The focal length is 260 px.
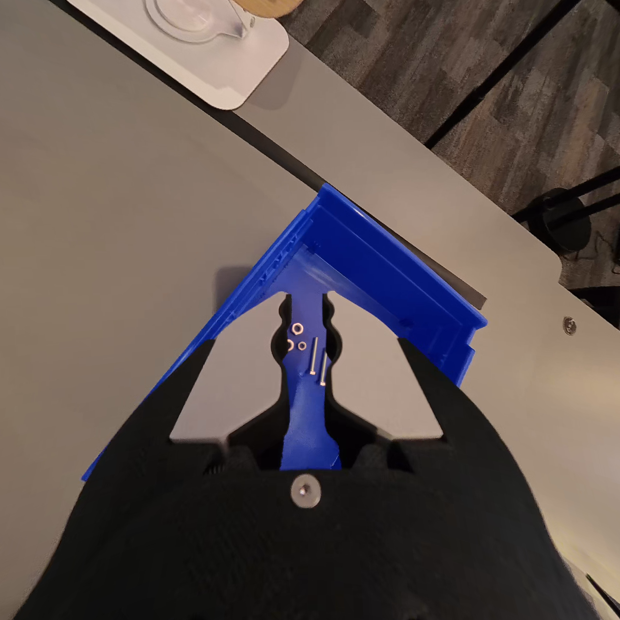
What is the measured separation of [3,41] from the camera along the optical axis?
0.268 meters

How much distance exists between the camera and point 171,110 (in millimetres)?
306

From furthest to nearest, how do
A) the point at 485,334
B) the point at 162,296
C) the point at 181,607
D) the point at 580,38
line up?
1. the point at 580,38
2. the point at 485,334
3. the point at 162,296
4. the point at 181,607

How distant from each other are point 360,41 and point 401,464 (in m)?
1.901

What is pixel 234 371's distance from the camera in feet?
0.270

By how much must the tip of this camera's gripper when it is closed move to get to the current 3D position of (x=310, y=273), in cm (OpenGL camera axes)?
(0.2, 3.9, -17.9)

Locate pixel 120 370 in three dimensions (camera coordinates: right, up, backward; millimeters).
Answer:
(-190, -61, -261)

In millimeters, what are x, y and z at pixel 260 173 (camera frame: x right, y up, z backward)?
(-62, 172, -326)

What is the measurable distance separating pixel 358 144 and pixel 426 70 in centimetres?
160.3

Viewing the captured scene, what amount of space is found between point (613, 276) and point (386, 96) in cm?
172.9

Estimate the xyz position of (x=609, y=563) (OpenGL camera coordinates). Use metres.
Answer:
(0.501, -0.424, -0.435)

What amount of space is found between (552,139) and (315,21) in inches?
61.83

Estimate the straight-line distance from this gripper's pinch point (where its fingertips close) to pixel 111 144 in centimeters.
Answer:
30.9

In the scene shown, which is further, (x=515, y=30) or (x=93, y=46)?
(x=515, y=30)

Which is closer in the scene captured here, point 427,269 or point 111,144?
point 427,269

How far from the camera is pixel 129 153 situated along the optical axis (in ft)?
0.943

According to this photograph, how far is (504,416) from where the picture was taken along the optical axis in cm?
38.2

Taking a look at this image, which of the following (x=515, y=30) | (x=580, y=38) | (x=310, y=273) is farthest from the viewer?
(x=580, y=38)

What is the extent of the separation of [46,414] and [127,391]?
0.066 m

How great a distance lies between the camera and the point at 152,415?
69 millimetres

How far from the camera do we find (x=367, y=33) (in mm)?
1344

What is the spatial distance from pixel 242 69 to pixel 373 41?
1543 millimetres

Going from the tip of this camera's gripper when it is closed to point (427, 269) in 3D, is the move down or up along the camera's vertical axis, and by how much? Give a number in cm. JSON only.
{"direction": "up", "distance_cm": 3.3}

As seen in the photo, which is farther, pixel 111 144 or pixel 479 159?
pixel 479 159

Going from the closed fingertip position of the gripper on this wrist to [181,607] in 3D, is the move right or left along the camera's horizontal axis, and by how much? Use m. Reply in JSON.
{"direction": "left", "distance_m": 0.017}

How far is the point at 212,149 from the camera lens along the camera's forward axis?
0.313 m

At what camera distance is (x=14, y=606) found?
0.719 ft
